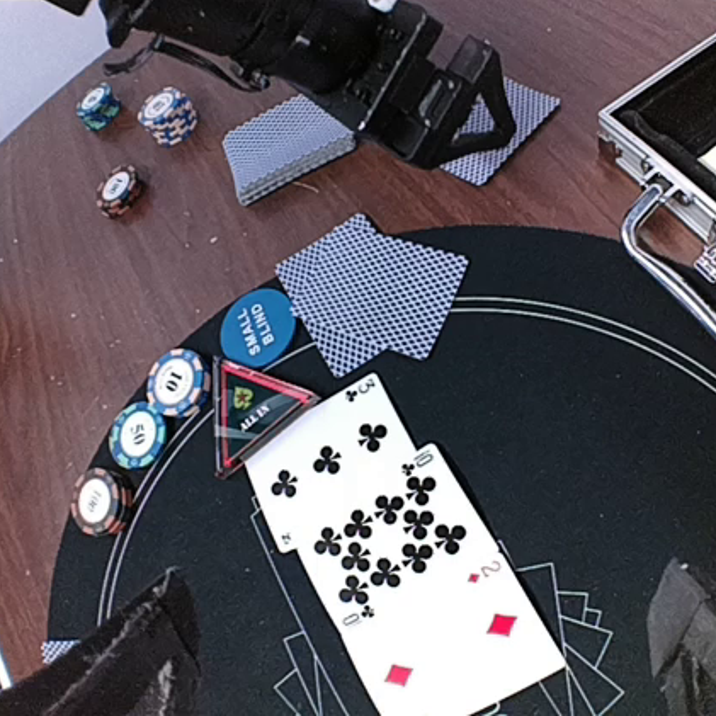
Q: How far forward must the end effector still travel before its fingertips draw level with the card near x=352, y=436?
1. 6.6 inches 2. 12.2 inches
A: 1.
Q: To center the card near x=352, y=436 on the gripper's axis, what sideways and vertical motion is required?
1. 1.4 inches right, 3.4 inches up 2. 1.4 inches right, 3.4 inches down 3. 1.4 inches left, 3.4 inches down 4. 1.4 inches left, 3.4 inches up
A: 3.
